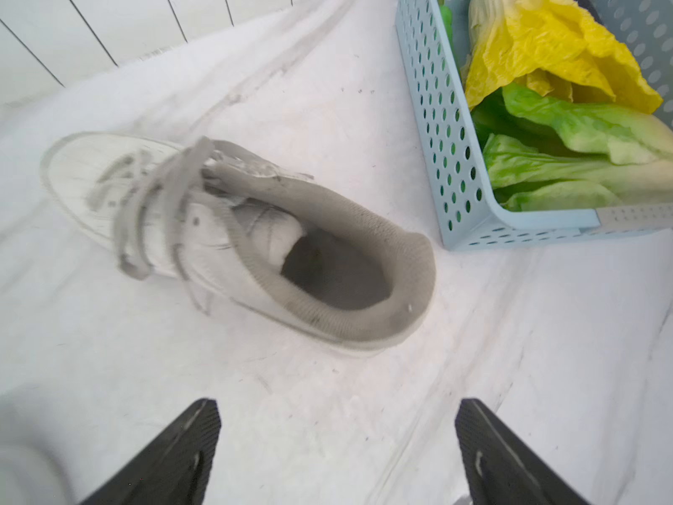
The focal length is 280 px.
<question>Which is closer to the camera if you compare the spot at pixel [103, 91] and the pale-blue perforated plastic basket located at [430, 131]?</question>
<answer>The pale-blue perforated plastic basket located at [430, 131].</answer>
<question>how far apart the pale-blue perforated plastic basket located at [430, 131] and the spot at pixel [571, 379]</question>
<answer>Approximately 0.217 m.</answer>
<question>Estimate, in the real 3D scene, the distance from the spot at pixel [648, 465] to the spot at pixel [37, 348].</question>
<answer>Approximately 0.454 m.</answer>
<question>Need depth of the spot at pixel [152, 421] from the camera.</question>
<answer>Approximately 0.199 m.</answer>
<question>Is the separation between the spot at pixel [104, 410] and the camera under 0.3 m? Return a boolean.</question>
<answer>True</answer>
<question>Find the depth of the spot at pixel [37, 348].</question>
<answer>Approximately 0.210 m.</answer>
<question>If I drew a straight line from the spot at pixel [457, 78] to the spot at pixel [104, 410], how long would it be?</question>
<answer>Approximately 0.328 m.</answer>
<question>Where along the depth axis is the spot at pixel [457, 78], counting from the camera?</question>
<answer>Approximately 0.194 m.</answer>
